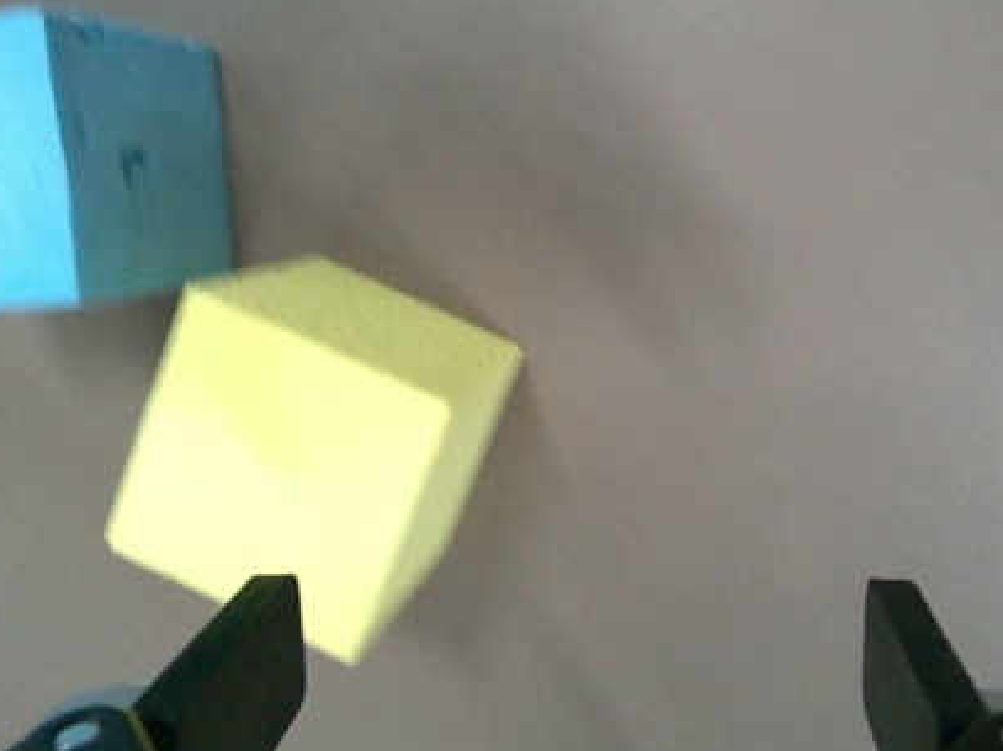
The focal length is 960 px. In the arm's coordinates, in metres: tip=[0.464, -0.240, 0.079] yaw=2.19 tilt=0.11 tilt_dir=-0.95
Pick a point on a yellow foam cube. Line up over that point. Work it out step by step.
Yellow foam cube: at (321, 414)
Going straight down, the gripper lands at: (640, 487)
Gap right in the image ≈ -0.056 m
Gap up in the image ≈ 0.033 m
Image right, in the arm's axes = (cos(yaw), sin(yaw)) = (cos(2.19), sin(2.19)) = (-0.580, 0.814)
Image up, in the arm's axes = (-sin(yaw), cos(yaw)) = (-0.814, -0.580)
Move = gap right · image right + gap up · image up = -0.056 · (-0.580, 0.814) + 0.033 · (-0.814, -0.580) = (0.006, -0.065) m
Goal = tip + move = (0.464, -0.240) + (0.006, -0.065) = (0.470, -0.305) m
Length of the move = √(0.006² + (-0.065)²) = 0.065 m
Already lined up (within 0.02 m)? 0.065 ≥ 0.02, so no
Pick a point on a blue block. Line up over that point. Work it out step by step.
Blue block: at (35, 151)
Going straight down, the gripper lands at: (640, 487)
Gap right in the image ≈ -0.118 m
Gap up in the image ≈ 0.088 m
Image right, in the arm's axes = (cos(yaw), sin(yaw)) = (cos(2.19), sin(2.19)) = (-0.580, 0.814)
Image up, in the arm's axes = (-sin(yaw), cos(yaw)) = (-0.814, -0.580)
Move = gap right · image right + gap up · image up = -0.118 · (-0.580, 0.814) + 0.088 · (-0.814, -0.580) = (-0.003, -0.147) m
Goal = tip + move = (0.464, -0.240) + (-0.003, -0.147) = (0.461, -0.387) m
Length of the move = √((-0.003)² + (-0.147)²) = 0.147 m
Already lined up (within 0.02 m)? 0.147 ≥ 0.02, so no
